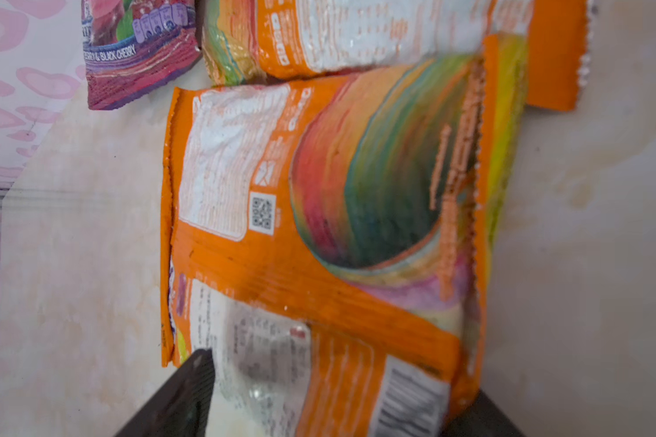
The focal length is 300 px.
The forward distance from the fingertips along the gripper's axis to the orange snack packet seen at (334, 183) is 1.1 cm.
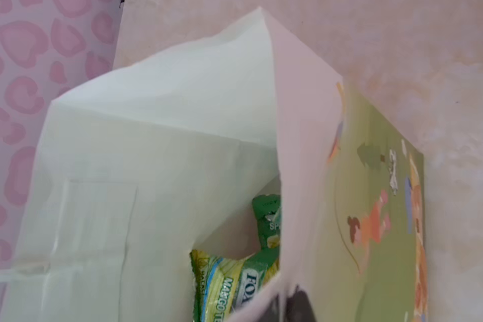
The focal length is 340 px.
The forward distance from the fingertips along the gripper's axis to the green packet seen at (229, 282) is 8.0 cm.
